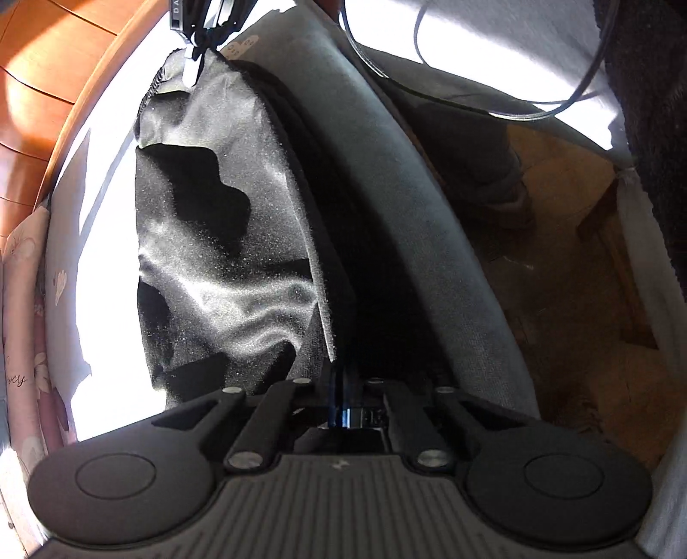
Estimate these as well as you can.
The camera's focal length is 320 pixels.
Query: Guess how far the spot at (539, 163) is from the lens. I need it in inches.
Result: 29.8 in
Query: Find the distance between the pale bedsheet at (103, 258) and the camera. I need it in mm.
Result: 382 mm
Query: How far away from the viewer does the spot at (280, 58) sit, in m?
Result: 0.237 m
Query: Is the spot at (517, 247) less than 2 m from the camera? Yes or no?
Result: yes
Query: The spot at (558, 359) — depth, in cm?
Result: 70.9 cm
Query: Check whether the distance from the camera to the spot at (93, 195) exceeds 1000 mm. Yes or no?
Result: no
